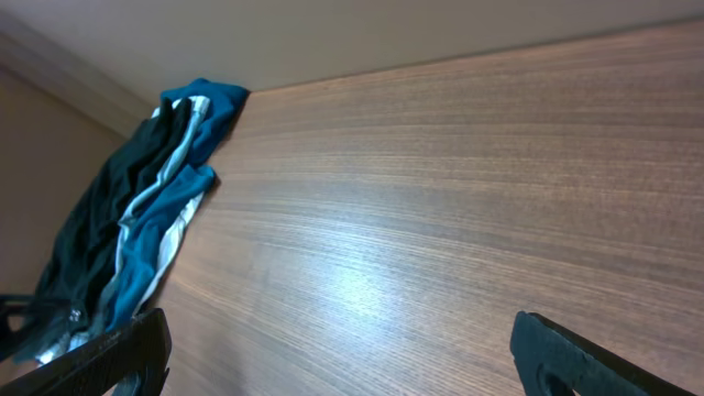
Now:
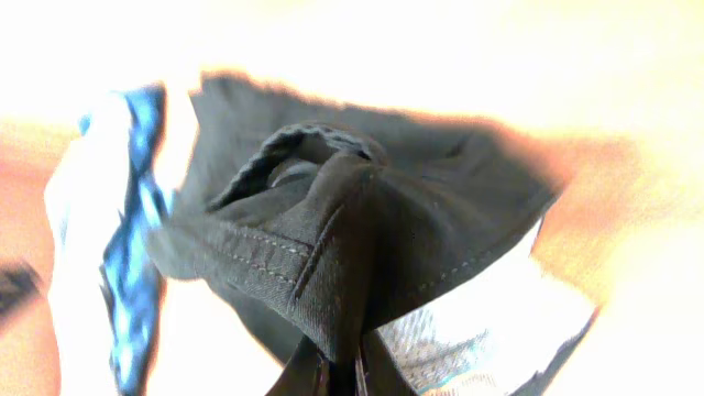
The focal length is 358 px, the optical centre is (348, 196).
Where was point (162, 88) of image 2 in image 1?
[243, 92]
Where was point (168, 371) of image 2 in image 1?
hidden
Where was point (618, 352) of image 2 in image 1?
out of view
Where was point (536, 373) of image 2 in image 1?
out of view
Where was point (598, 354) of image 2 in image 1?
out of view
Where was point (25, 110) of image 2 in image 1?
[124, 72]
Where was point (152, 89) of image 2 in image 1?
[235, 90]
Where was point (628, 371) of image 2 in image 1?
out of view
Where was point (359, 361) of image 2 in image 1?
on the gripper
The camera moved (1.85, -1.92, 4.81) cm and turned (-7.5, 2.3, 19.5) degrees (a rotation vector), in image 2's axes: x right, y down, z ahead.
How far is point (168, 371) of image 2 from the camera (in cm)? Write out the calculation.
Same point in image 1: hidden, so can't triangulate
Estimated depth ~ 50.8 cm
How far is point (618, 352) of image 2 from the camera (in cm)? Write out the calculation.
Same point in image 1: out of view, so can't triangulate
Estimated depth ~ 21.4 cm
